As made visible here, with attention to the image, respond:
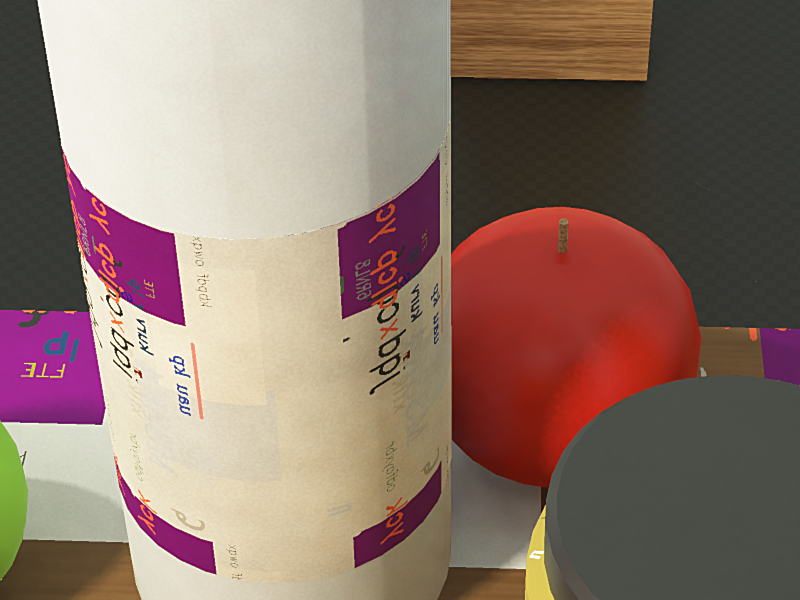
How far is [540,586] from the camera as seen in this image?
398mm

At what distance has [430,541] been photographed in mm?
538

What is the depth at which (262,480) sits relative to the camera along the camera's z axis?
488 millimetres

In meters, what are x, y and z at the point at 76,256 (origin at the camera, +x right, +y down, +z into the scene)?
(-0.284, -0.038, 1.814)

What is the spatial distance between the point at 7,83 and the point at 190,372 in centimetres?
157.9

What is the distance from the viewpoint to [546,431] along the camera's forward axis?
0.55m

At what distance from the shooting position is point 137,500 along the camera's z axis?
51.9cm

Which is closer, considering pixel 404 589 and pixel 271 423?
pixel 271 423

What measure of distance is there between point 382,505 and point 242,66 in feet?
0.47

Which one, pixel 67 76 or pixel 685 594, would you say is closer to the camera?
pixel 685 594

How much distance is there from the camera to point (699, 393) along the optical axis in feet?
1.34

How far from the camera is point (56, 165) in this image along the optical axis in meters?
1.90

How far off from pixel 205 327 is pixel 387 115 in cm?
6.5

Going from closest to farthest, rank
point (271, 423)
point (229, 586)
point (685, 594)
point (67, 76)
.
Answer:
point (685, 594)
point (67, 76)
point (271, 423)
point (229, 586)

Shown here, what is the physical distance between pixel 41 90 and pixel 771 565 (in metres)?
1.68

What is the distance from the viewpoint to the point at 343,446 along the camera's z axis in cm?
48.5

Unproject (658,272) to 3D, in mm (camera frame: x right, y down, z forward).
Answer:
(69, -7, 556)

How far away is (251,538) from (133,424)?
0.04m

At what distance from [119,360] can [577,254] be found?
13.4cm

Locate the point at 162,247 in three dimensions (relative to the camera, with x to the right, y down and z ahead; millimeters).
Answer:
(-51, -11, 441)

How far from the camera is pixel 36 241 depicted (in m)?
1.83

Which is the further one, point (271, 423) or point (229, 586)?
point (229, 586)

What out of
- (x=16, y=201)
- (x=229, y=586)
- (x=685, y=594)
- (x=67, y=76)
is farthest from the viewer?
(x=16, y=201)
